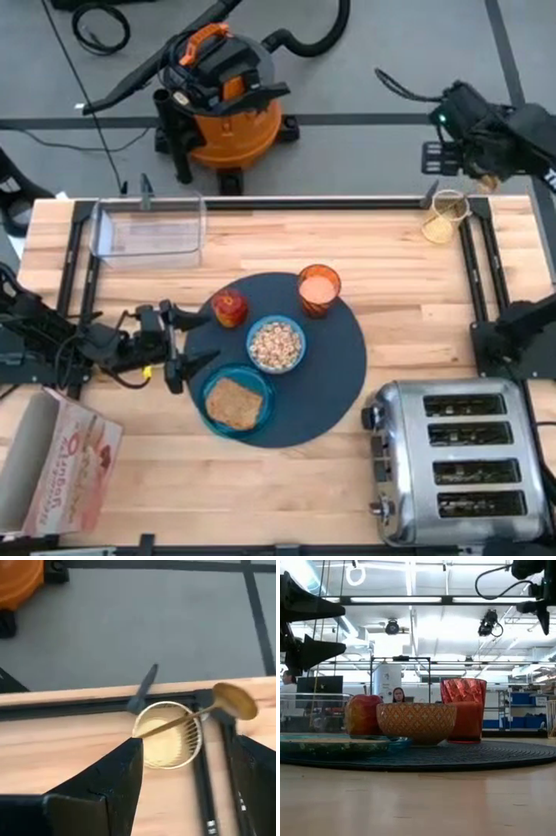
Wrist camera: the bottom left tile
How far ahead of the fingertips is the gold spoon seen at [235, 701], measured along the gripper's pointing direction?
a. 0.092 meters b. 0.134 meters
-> b
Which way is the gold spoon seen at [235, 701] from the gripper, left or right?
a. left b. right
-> b
